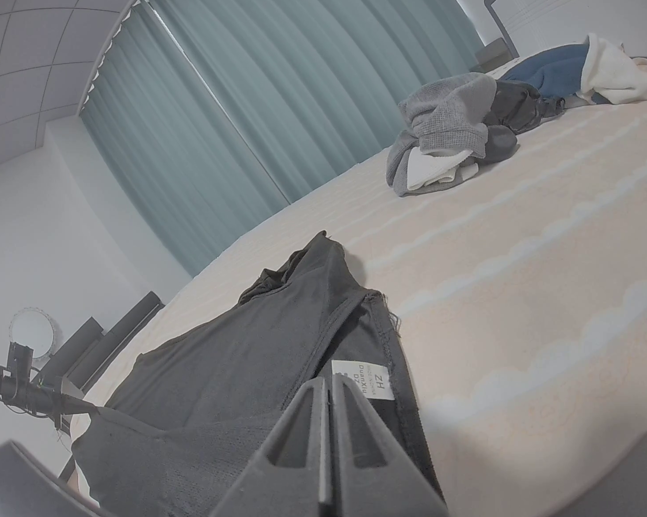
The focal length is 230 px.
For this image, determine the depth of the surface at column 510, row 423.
approx. 0.063 m
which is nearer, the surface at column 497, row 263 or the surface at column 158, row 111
the surface at column 497, row 263
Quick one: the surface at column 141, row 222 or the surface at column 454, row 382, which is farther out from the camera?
the surface at column 141, row 222
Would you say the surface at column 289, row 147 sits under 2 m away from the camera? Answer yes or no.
yes
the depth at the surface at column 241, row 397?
approx. 0.154 m
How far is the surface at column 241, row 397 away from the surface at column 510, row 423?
approx. 0.171 m
